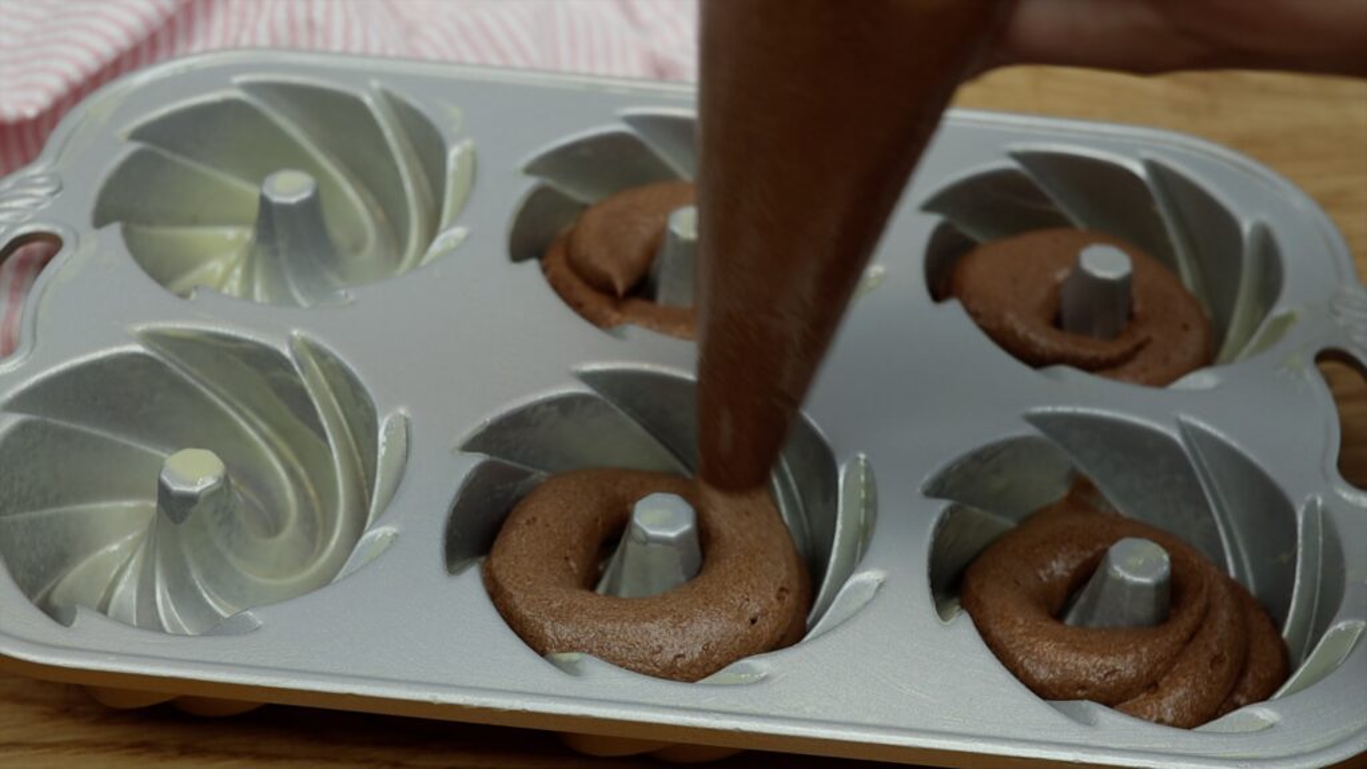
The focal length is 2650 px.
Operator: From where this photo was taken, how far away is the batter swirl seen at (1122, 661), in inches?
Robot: Approximately 23.8 inches.
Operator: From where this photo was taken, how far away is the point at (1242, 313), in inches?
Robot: Approximately 28.3 inches.
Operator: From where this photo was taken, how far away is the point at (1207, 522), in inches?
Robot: Approximately 26.1 inches.
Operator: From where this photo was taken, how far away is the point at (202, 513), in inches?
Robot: Approximately 24.7 inches.
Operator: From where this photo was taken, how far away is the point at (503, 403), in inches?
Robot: Approximately 25.6 inches.
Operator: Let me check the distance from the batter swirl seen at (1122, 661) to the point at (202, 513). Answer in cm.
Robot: 21.7 centimetres
